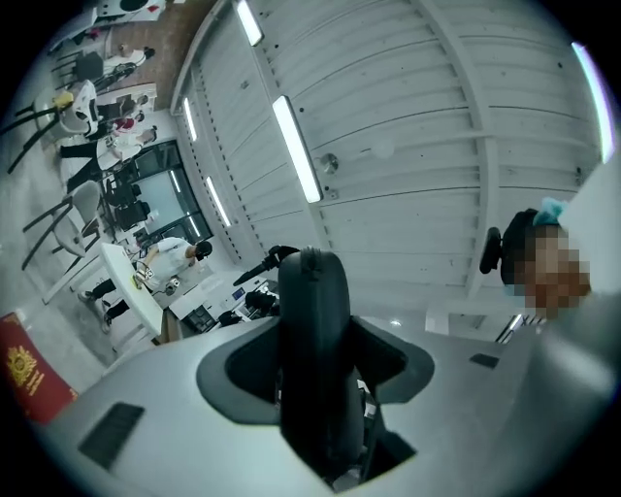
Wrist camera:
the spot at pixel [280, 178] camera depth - 2.11 meters
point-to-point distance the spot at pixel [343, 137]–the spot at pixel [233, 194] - 2.63 meters
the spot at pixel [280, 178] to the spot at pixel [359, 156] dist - 1.23 meters
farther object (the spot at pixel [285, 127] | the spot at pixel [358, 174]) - the spot at pixel [358, 174]
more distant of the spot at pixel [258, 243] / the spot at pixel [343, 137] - the spot at pixel [258, 243]
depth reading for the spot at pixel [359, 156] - 1.39 meters
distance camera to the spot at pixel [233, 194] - 2.92 meters
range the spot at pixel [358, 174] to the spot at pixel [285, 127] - 0.92 meters
